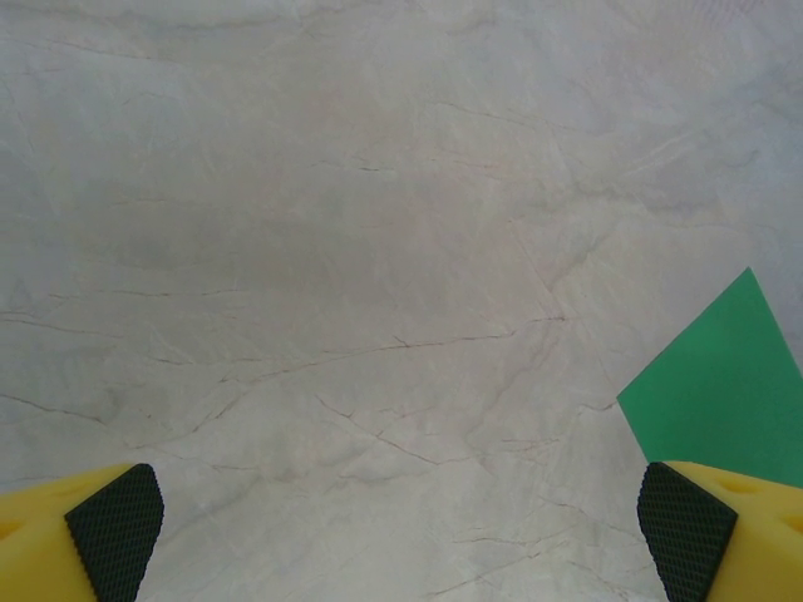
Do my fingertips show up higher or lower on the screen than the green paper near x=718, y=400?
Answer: lower
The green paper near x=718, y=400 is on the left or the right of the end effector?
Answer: right
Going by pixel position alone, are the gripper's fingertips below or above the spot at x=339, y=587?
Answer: above
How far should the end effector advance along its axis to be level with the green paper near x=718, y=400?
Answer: 0.181 m
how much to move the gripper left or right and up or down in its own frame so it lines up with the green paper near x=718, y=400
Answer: 0.204 m to the right and 0.118 m down
